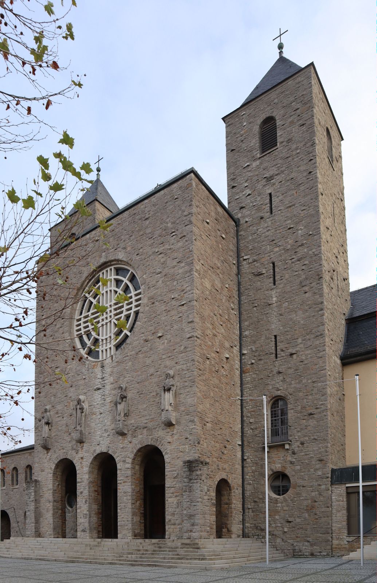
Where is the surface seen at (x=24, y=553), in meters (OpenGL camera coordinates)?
(-6.07, -9.69, -21.06)

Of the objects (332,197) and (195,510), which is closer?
(195,510)

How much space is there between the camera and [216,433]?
19.9 m

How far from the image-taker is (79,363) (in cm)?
2356

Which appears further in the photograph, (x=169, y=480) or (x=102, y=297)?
(x=102, y=297)

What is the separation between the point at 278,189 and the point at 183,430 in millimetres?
10545

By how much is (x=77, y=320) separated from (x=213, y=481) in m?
9.88

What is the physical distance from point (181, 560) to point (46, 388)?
34.7 feet

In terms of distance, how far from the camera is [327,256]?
21.9 m

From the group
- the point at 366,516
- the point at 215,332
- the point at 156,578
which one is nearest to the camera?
the point at 156,578

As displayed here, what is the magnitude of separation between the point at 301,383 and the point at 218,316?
3.92 meters

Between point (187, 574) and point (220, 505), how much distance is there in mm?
6236

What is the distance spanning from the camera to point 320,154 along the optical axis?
23.1 meters

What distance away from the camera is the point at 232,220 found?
24141 millimetres

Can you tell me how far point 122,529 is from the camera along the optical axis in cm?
1988

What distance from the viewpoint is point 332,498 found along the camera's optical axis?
60.3 ft

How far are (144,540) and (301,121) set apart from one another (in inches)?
669

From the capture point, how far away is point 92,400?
886 inches

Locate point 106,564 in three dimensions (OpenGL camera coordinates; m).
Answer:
(-2.53, -8.49, -17.67)

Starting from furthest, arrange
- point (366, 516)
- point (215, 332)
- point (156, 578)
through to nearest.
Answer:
point (215, 332)
point (366, 516)
point (156, 578)

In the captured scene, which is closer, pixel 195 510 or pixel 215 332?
pixel 195 510

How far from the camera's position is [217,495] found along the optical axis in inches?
806

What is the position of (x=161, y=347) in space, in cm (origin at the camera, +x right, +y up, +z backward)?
(-100, -204, -2073)
